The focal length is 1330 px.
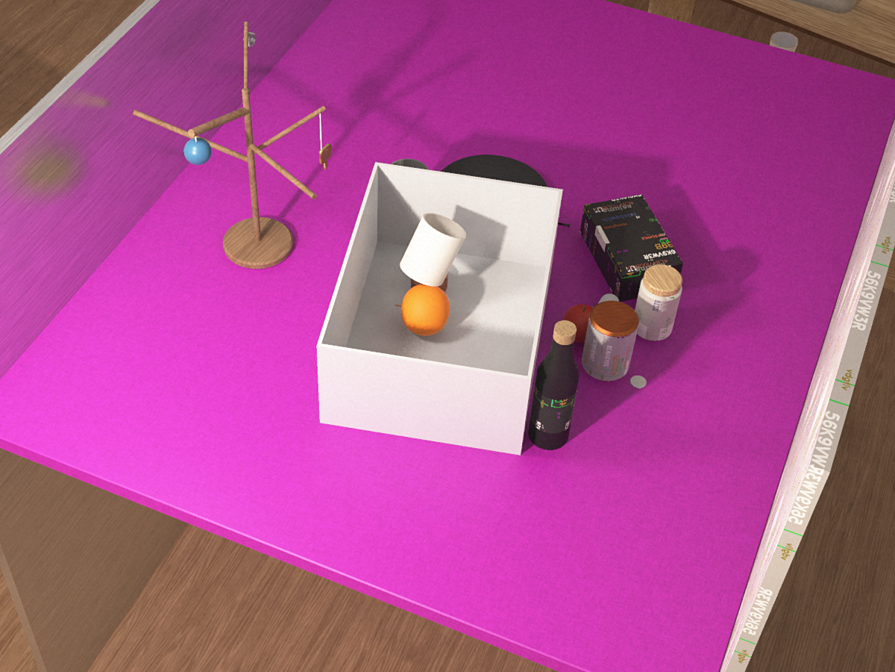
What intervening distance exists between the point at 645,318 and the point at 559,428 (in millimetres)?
268

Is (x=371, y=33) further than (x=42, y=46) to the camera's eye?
No

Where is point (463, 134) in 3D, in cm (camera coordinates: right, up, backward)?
(2.9, 36.9, -243.8)

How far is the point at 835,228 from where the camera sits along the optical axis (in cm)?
230.9

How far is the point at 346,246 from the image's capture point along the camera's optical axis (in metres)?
2.226

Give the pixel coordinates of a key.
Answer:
[325,154]

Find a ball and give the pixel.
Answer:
(198, 151)

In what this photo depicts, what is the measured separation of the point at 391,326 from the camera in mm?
2103

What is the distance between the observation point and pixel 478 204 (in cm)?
213.6

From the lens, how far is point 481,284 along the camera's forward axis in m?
2.176

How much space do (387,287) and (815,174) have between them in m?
0.829

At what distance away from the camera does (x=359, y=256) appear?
2063 mm

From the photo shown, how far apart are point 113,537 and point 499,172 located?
101.5cm

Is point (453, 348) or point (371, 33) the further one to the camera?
point (371, 33)

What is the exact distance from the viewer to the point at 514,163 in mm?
2362

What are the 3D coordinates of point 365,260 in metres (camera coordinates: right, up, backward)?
(-0.132, 0.120, -2.131)

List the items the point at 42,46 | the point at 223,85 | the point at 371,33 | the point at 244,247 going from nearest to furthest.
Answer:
the point at 244,247
the point at 223,85
the point at 371,33
the point at 42,46

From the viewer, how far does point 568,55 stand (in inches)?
102.99

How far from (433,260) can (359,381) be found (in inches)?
10.07
